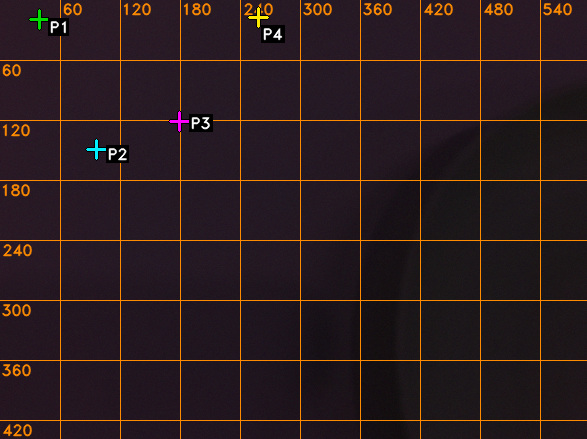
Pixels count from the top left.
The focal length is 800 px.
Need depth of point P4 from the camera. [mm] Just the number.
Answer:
277
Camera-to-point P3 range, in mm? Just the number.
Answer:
253
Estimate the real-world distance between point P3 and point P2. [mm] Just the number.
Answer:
28
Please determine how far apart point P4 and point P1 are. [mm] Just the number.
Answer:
74
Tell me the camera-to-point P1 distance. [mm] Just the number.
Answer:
263
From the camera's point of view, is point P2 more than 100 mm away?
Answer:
yes
